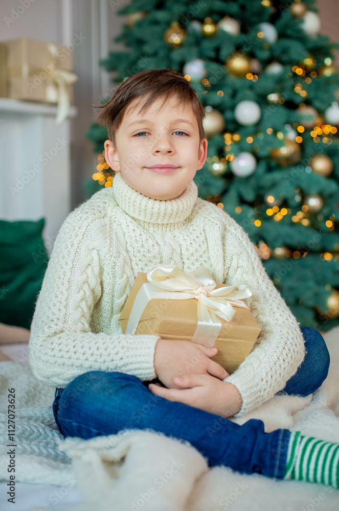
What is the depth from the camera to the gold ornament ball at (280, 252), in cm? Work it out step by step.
Opposite edges: (272, 252), (286, 252)
Physical span across the line of sight ≈ 6.8 cm
Apparent span = 286 − 272 = 14 px
Focal length ≈ 450 px
Distance = focal length × physical span / apparent span = 450 × 6.8 / 14 = 218.6 cm
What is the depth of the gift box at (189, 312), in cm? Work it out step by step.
Opposite edges: (132, 287), (258, 336)
Physical span across the line of sight ≈ 25.4 cm
Apparent span = √((258 − 132)² + (336 − 287)²) = 135 px
Distance = focal length × physical span / apparent span = 450 × 25.4 / 135 = 84.7 cm
